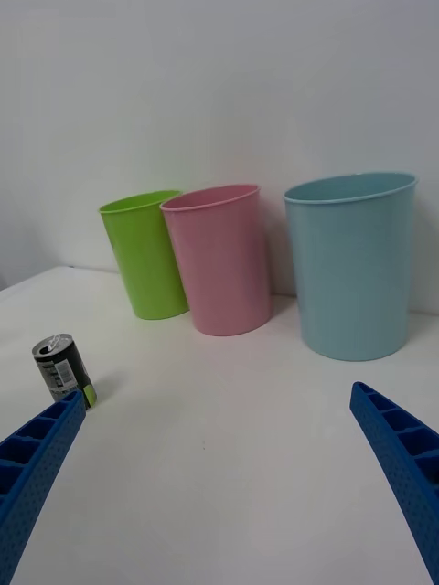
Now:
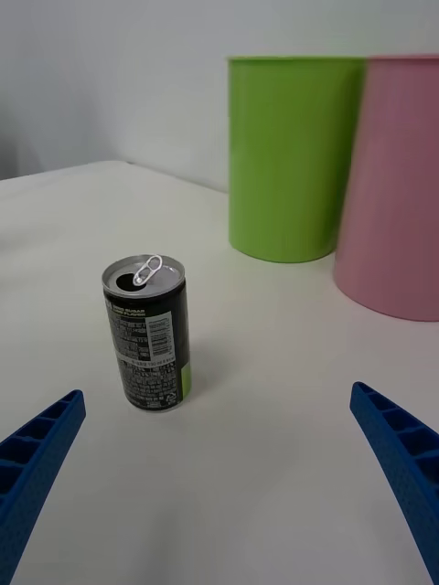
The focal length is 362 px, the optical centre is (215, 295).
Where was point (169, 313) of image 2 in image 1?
[66, 359]
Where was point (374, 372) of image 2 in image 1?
[198, 370]
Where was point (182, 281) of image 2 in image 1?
[71, 343]
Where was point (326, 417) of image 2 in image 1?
[165, 398]
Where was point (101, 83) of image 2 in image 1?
[38, 216]
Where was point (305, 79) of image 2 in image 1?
[138, 219]
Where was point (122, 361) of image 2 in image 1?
[51, 391]
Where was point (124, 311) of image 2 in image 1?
[43, 363]
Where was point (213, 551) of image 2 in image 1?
[97, 462]
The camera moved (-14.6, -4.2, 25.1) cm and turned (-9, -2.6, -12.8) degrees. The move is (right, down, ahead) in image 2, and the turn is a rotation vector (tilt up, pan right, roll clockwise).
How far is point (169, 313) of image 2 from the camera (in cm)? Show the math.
Match in image 1: (66, 359)
Lens distortion: small
Without the rotation = (66, 359) rotated by (9, 2.6, 12.8) degrees = (82, 270)
Parallax in x = 82 − 169 = -87 px
Pixels from centre = 82 − 215 = -133 px
Depth = (focal length × move right − pixels from centre × move ahead) / parallax = (362 × (-14.6) − (-133) × 25.1) / (-87) = (-5285.2 − (-3338.3)) / (-87) = -1946.9 / (-87) = 22.4 cm
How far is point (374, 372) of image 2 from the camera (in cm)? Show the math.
Match in image 1: (198, 370)
Lens distortion: small
Without the rotation = (198, 370) rotated by (9, 2.6, 12.8) degrees = (205, 309)
Parallax in x = 205 − 374 = -169 px
Pixels from centre = 205 − 215 = -10 px
Depth = (focal length × move right − pixels from centre × move ahead) / parallax = (362 × (-14.6) − (-10) × 25.1) / (-169) = (-5285.2 − (-251)) / (-169) = -5034.2 / (-169) = 29.8 cm
